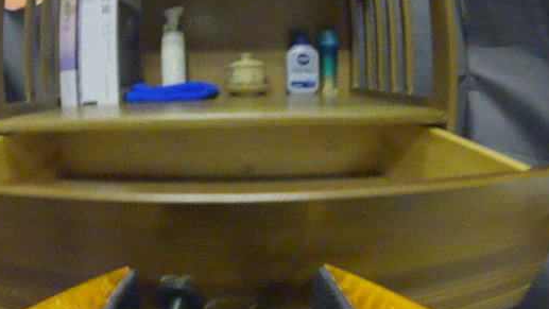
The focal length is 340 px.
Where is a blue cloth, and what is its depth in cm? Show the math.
Pixel: (193, 90)
Edges: (126, 92), (219, 90)
Span in pixels = sqrt((219 - 126)^2 + (92 - 90)^2) = 93 px
Real span: about 14.9 cm
Distance = focal length * real span / span in pixels = 340 * 14.9 / 93 = 54.5 cm
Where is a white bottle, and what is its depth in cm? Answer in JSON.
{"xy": [174, 43], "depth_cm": 60.9}
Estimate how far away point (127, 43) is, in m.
0.551
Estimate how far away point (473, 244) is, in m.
0.151
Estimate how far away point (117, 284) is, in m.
0.123
